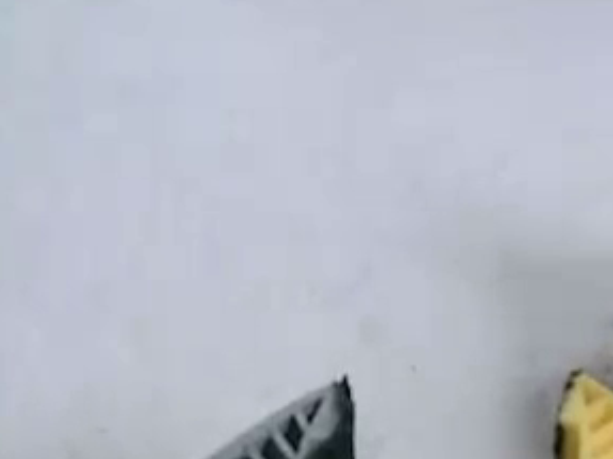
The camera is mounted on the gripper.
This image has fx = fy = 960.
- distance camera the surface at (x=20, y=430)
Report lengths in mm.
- 259 millimetres
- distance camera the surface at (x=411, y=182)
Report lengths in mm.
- 315 millimetres
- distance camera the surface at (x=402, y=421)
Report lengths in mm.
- 256 millimetres
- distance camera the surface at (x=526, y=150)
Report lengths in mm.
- 323 millimetres
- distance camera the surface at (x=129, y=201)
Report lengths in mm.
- 313 millimetres
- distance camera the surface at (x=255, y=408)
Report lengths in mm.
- 260 millimetres
